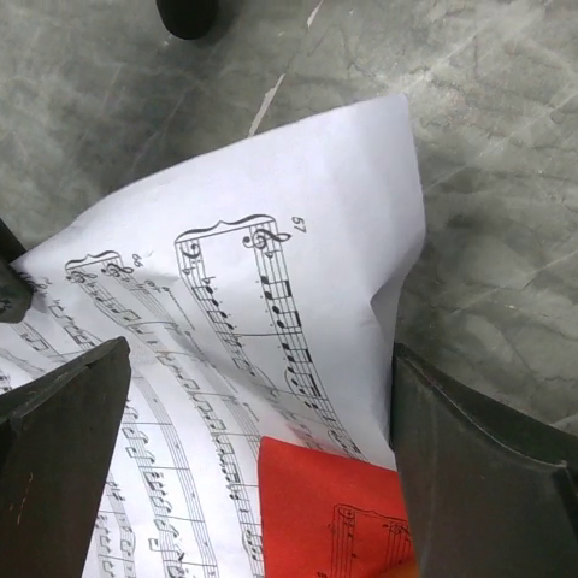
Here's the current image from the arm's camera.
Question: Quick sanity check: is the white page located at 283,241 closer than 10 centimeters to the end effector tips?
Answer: yep

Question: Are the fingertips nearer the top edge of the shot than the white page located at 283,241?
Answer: nope

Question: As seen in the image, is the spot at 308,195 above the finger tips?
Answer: yep

